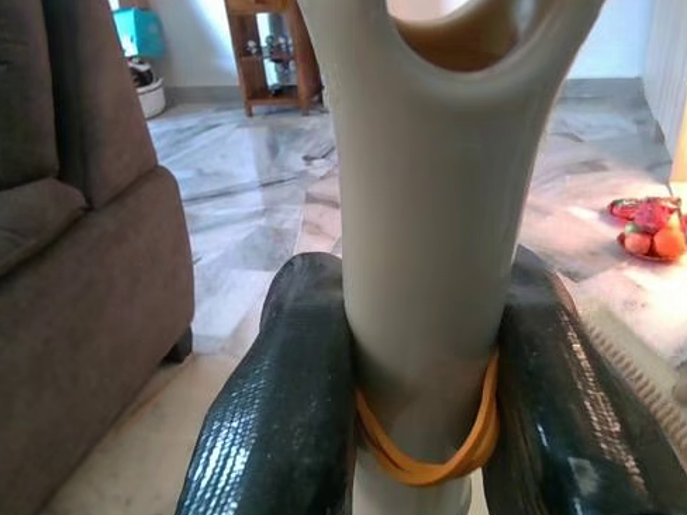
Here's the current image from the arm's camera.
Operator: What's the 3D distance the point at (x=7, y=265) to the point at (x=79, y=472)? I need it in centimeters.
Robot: 47.7 cm
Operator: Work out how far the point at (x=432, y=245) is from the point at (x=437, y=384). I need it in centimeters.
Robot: 2.0 cm
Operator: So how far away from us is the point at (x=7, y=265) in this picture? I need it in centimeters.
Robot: 82.7 cm
